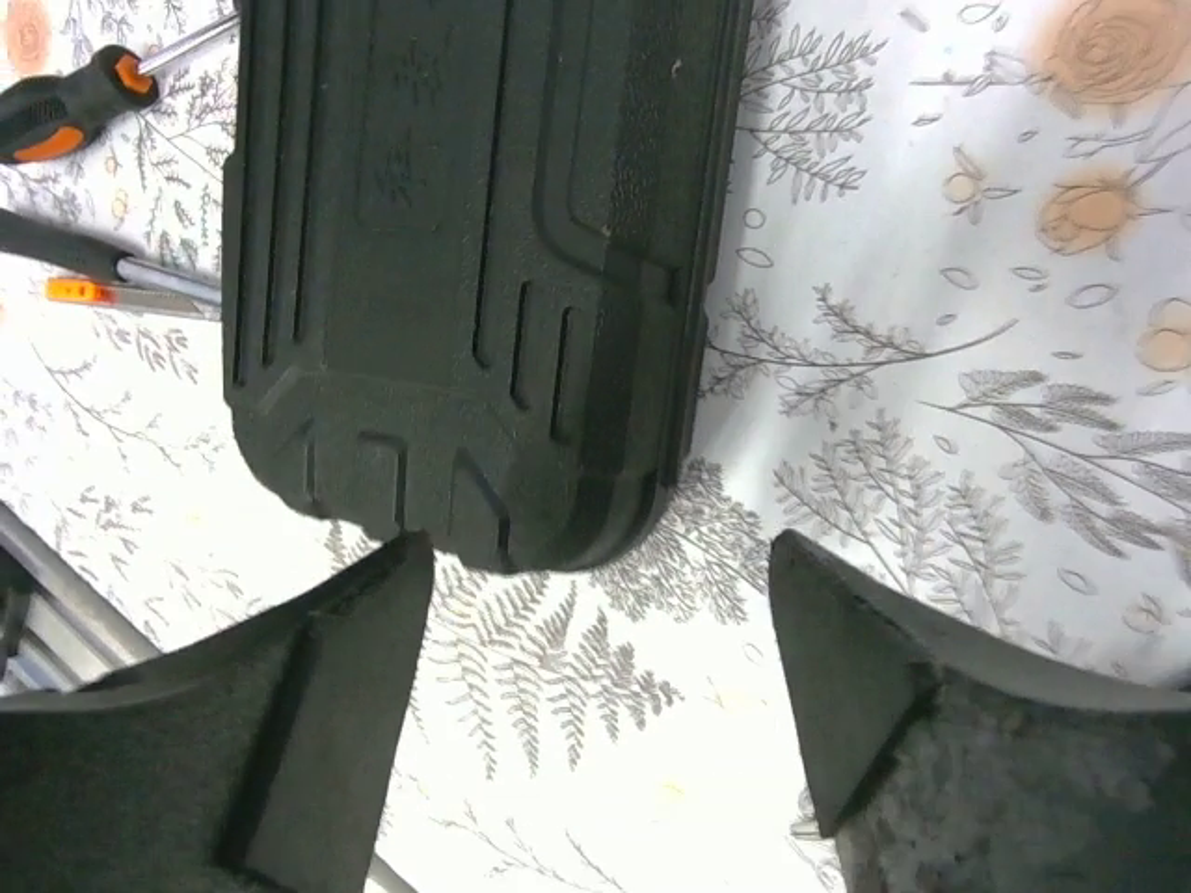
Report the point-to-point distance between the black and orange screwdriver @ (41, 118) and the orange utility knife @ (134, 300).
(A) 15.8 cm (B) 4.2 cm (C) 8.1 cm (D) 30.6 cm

(C) 8.1 cm

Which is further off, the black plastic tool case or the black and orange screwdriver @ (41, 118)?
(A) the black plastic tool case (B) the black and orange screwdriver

(B) the black and orange screwdriver

